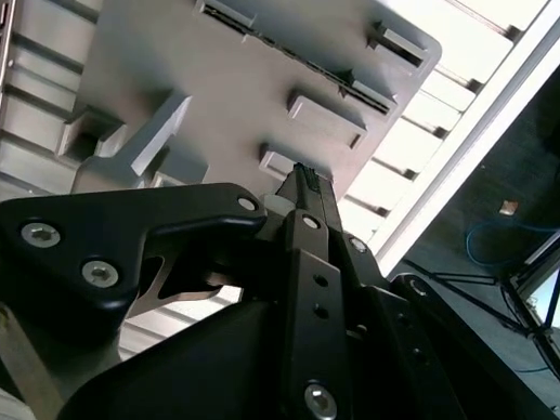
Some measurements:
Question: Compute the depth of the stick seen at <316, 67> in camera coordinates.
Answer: ~296 mm.

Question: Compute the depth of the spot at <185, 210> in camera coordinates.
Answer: ~100 mm.

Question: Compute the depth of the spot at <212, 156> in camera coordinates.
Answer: ~335 mm.

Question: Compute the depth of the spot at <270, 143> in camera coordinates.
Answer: ~328 mm.

